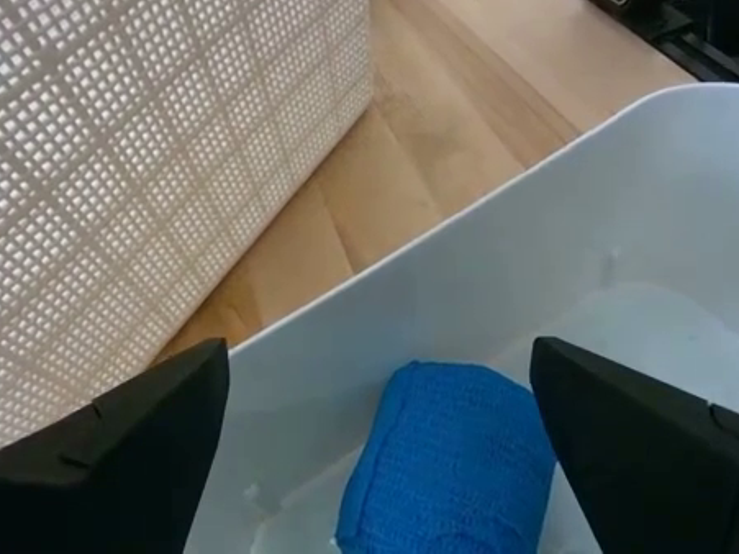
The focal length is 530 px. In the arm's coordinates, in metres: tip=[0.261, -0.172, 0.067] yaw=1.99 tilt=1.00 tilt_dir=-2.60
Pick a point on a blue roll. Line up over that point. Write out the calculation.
Blue roll: at (449, 454)
Spot straight below the gripper: (401, 425)
Error right in the picture ~ 0.011 m
Error up in the picture ~ -0.009 m
Picture right, in the arm's axes = (cos(yaw), sin(yaw)) = (cos(1.99), sin(1.99)) = (-0.407, 0.913)
Picture up, in the arm's axes = (-sin(yaw), cos(yaw)) = (-0.913, -0.407)
Move = error right * picture right + error up * picture up = 0.011 * (-0.407, 0.913) + (-0.009) * (-0.913, -0.407) = (0.004, 0.014) m
Target = tip + move = (0.261, -0.172) + (0.004, 0.014) = (0.265, -0.158) m
Length of the move = sqrt(0.004**2 + 0.014**2) = 0.015 m
Lined up to begin with (within 0.02 m)? 0.015 < 0.02, so yes
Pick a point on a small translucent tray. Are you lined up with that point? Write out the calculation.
Small translucent tray: at (692, 245)
Spot straight below the gripper: (401, 425)
Error right in the picture ~ 0.099 m
Error up in the picture ~ 0.059 m
Picture right, in the arm's axes = (cos(yaw), sin(yaw)) = (cos(1.99), sin(1.99)) = (-0.407, 0.913)
Picture up, in the arm's axes = (-sin(yaw), cos(yaw)) = (-0.913, -0.407)
Move = error right * picture right + error up * picture up = 0.099 * (-0.407, 0.913) + 0.059 * (-0.913, -0.407) = (-0.094, 0.066) m
Target = tip + move = (0.261, -0.172) + (-0.094, 0.066) = (0.167, -0.106) m
Length of the move = sqrt((-0.094)**2 + 0.066**2) = 0.115 m
Lined up (within 0.02 m)? 0.115 >= 0.02, so no
